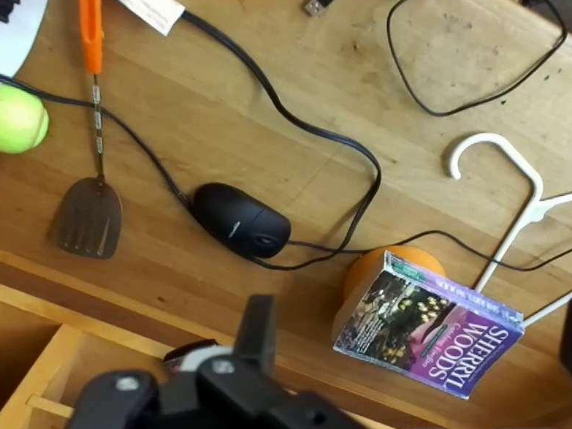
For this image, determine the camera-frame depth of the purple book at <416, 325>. 0.545 meters
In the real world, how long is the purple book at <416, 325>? 0.172 meters
